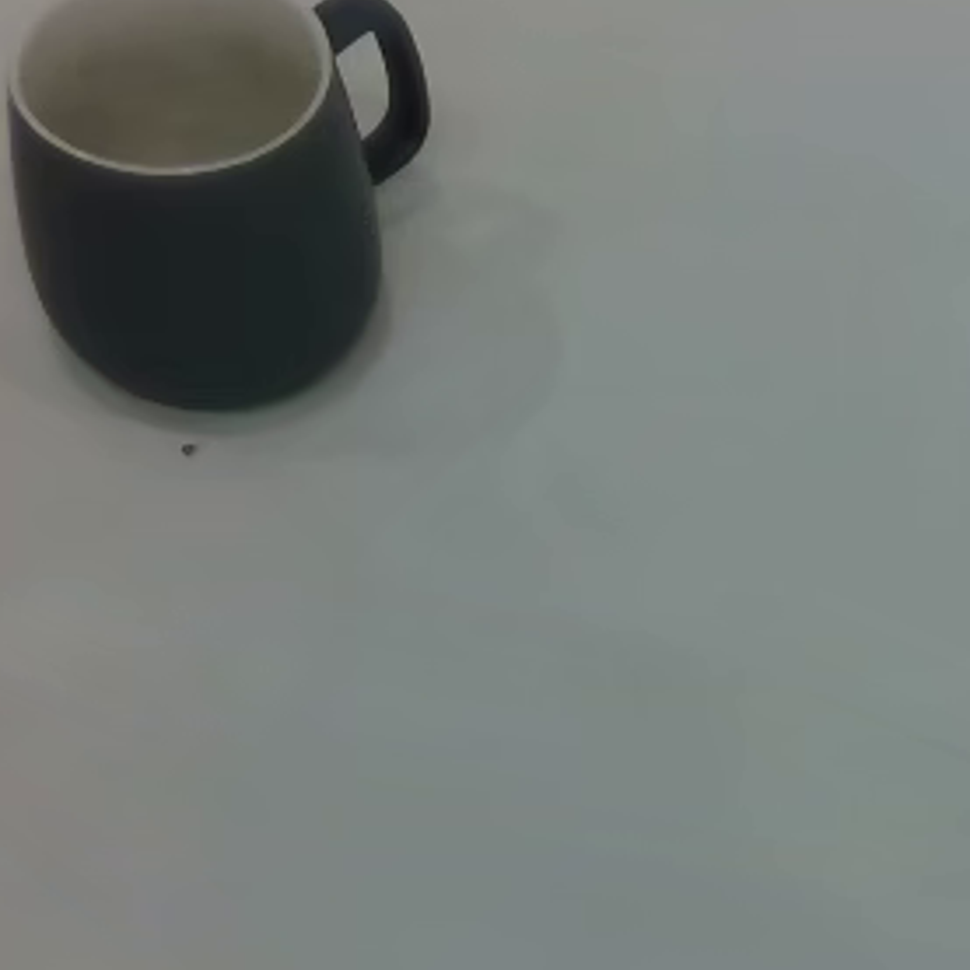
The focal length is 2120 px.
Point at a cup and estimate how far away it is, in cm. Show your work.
Pixel: (194, 169)
Endpoints: (15, 168), (373, 210)
Span in the image = sqrt((373 - 15)^2 + (210 - 168)^2) = 360 px
Real span: about 9.2 cm
Distance from the camera = focal length * real span / span in the image = 2120 * 9.2 / 360 = 54.2 cm
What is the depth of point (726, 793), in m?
0.54
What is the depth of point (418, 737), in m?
0.55
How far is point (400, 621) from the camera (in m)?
0.56
